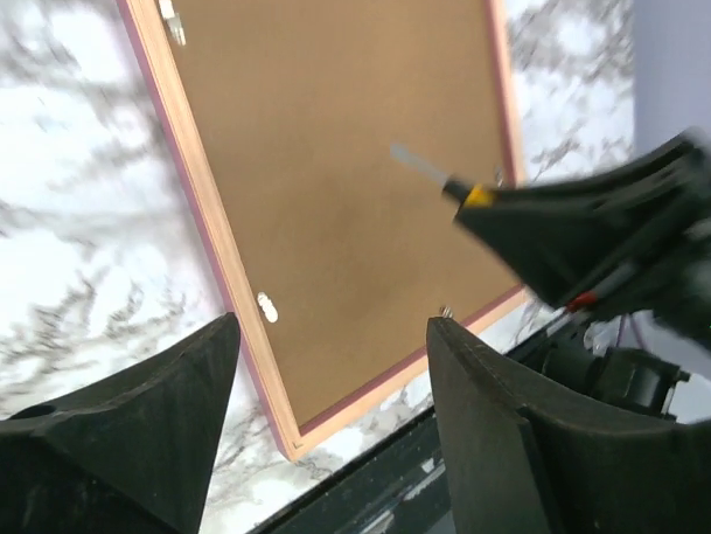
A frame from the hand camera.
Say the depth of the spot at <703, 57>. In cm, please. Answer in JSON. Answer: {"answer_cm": 58.1}
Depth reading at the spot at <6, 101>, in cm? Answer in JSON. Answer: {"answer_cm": 24.2}
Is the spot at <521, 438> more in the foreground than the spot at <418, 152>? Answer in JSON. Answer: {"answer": true}
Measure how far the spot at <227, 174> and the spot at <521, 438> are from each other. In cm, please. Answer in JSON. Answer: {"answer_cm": 27.5}
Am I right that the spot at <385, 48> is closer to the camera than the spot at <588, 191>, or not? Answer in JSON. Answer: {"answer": false}
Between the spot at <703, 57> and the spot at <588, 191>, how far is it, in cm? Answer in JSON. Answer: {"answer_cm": 50.0}
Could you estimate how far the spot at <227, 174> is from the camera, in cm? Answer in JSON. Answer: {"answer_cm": 30.6}
